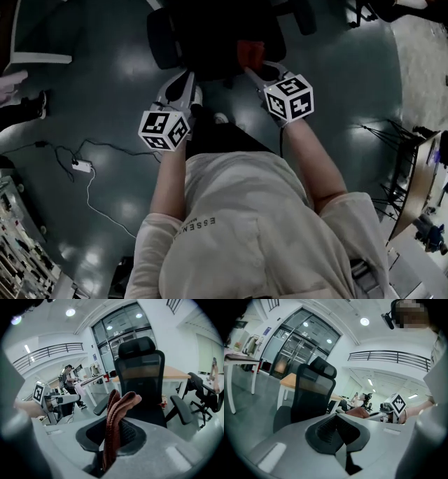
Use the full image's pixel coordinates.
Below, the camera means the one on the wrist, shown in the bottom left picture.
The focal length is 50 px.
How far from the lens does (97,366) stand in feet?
10.782

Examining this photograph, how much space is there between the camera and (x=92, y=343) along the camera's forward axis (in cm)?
268.5

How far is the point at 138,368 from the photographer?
45.6 cm

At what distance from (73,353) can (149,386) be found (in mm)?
4230

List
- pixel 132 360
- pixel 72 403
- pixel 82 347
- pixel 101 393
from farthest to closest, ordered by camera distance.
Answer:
1. pixel 82 347
2. pixel 101 393
3. pixel 132 360
4. pixel 72 403

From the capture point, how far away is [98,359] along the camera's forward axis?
124.32 inches

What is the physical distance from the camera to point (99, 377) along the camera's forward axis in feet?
5.091

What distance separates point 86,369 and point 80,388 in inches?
125.49

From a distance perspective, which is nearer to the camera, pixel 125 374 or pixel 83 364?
pixel 125 374

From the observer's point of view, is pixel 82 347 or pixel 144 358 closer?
pixel 144 358

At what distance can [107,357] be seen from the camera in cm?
315.2

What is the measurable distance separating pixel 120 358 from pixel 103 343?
11.278ft

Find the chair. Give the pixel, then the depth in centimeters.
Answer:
(140, 380), 47.8 centimeters

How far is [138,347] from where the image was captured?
1.258 feet

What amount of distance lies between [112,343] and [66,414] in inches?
147.26

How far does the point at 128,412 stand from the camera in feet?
1.704

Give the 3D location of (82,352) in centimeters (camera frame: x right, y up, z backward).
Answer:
(-211.5, 273.2, -299.6)

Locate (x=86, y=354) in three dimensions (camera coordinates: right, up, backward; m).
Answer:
(-1.952, 2.657, -3.335)
